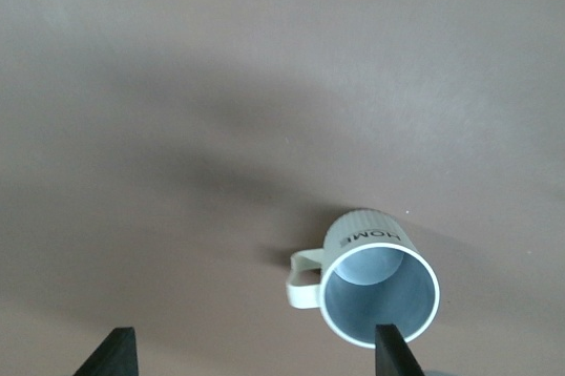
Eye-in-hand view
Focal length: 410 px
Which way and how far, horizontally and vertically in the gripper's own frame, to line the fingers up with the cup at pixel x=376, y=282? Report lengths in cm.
9.8 centimetres right and 5.6 centimetres down.
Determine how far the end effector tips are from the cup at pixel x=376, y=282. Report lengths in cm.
23.6 centimetres.
